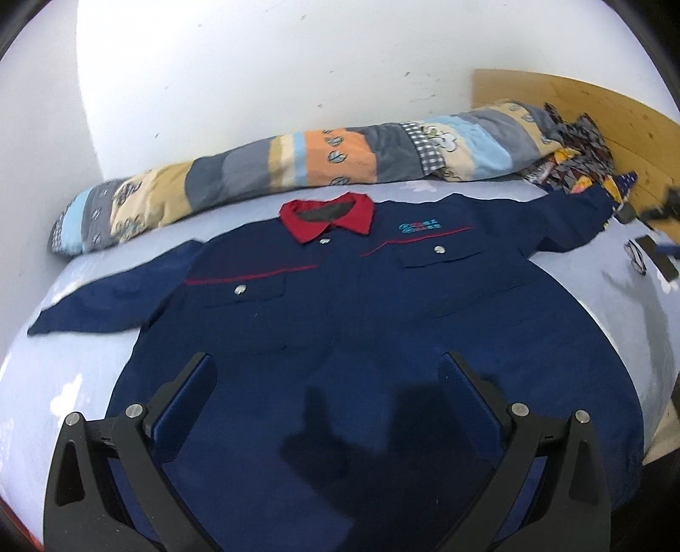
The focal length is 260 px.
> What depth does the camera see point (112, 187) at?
0.569 m.
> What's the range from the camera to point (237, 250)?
0.411 m.
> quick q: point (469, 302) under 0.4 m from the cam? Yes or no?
Yes.
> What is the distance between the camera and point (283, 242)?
0.413 m.
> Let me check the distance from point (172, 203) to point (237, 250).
0.331 m.
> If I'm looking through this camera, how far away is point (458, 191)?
0.540 m.
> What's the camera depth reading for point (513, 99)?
0.561 m.
